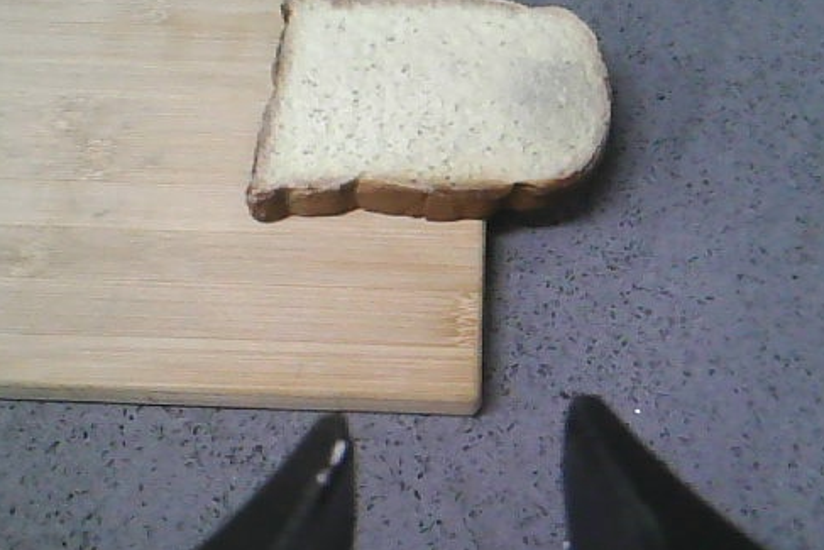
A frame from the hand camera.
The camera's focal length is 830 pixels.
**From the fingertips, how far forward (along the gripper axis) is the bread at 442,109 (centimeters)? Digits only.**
23.2

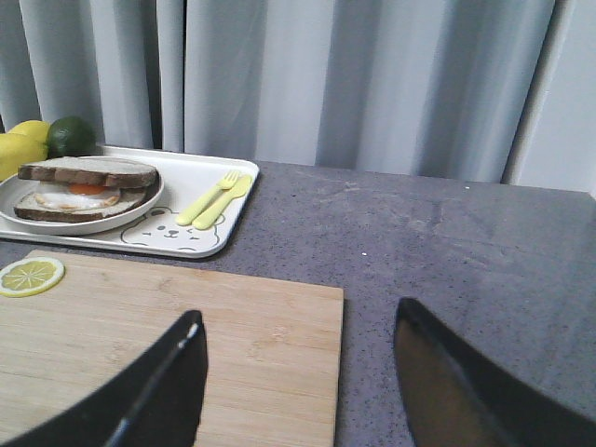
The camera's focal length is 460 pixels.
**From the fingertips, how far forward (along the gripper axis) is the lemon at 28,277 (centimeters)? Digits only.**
29.1

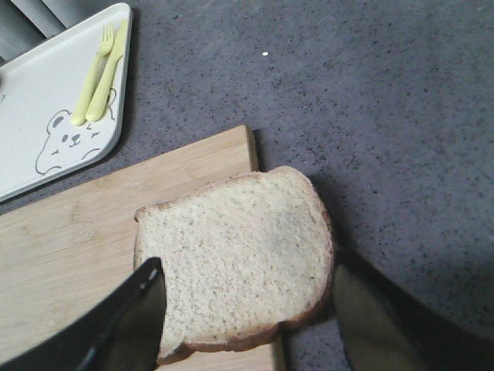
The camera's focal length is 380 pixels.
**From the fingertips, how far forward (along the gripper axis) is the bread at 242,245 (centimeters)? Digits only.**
10.9

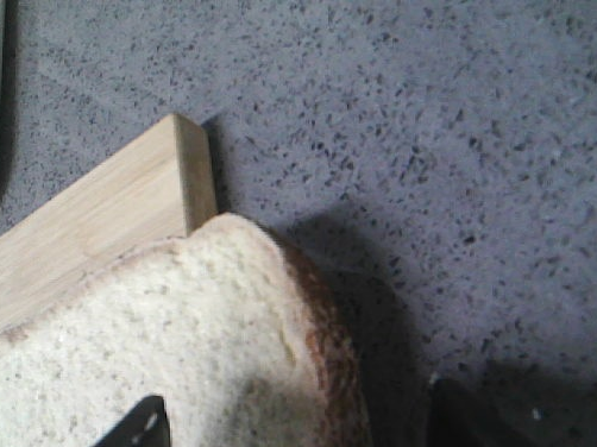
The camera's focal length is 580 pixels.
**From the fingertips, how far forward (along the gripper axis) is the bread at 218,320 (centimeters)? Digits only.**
3.3

